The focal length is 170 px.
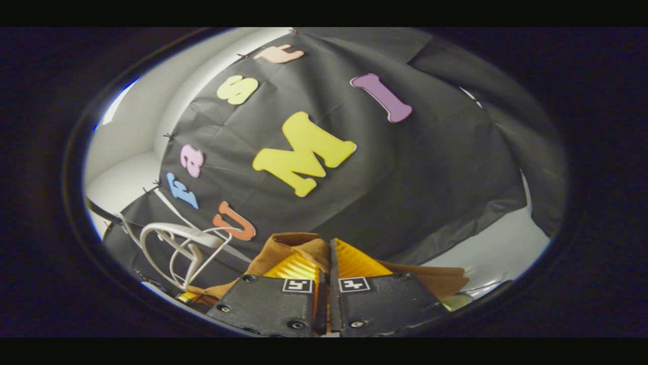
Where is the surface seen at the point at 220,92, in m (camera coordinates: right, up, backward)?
(-0.594, 0.722, -0.662)

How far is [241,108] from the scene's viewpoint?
718mm

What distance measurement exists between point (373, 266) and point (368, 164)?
2.578ft

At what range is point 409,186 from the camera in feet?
2.797

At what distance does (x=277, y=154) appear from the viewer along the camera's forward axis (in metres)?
0.844

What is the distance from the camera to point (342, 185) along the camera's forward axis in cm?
89.9

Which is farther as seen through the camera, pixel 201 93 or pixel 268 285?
pixel 201 93

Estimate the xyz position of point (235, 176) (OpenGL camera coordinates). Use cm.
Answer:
(-54.2, 16.0, -96.5)

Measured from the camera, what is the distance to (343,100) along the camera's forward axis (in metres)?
0.653

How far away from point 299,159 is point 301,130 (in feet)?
0.565

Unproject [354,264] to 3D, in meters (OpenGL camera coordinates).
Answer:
(0.024, -0.051, -0.105)

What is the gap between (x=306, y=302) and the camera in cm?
6.2

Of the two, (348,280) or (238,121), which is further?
(238,121)

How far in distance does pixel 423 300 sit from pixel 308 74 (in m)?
0.918

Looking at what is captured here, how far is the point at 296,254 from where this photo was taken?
11.9 centimetres

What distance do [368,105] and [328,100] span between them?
0.623 feet

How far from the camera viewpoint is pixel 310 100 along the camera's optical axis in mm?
670

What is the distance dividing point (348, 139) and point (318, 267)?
76.9 centimetres

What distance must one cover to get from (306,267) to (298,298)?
0.037 m

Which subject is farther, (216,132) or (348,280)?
(216,132)

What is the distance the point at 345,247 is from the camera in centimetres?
13.1
